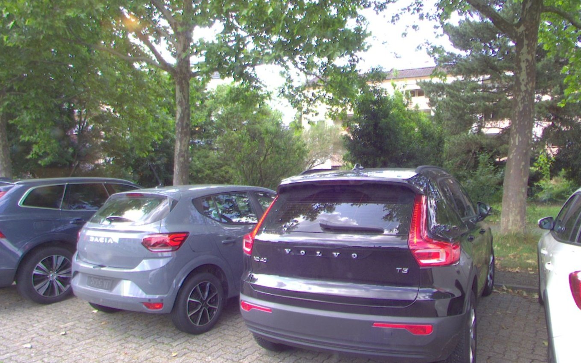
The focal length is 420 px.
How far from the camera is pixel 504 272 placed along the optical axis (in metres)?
6.42

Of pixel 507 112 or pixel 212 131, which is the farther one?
pixel 212 131

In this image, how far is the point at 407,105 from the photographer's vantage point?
60.0ft

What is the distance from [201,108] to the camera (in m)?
38.7

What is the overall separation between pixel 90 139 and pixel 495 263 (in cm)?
2561

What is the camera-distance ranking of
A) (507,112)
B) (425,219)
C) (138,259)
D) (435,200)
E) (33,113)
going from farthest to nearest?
(507,112) → (33,113) → (138,259) → (435,200) → (425,219)

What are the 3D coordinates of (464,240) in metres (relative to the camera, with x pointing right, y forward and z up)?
(1.27, 2.97, -0.41)

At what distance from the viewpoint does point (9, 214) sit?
18.2 ft

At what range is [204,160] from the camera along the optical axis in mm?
34945

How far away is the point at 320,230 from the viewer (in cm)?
287

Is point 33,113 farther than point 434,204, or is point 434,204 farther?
point 33,113

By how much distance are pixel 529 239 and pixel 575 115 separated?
16.3 metres

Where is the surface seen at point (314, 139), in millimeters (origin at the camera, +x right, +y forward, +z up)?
(1865, 31922, 3041)

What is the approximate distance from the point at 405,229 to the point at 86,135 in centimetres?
2725

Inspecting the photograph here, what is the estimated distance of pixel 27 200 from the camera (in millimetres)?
5791

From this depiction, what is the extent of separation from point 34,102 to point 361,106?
12082mm

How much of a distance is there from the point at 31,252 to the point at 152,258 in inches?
106

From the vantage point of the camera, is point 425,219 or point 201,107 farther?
point 201,107

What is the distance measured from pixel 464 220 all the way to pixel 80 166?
2816cm

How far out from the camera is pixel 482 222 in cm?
458

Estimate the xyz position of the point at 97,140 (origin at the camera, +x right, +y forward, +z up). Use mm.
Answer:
(-12378, 27790, 2525)

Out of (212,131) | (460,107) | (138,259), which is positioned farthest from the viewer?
(212,131)

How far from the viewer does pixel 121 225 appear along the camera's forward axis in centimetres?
431
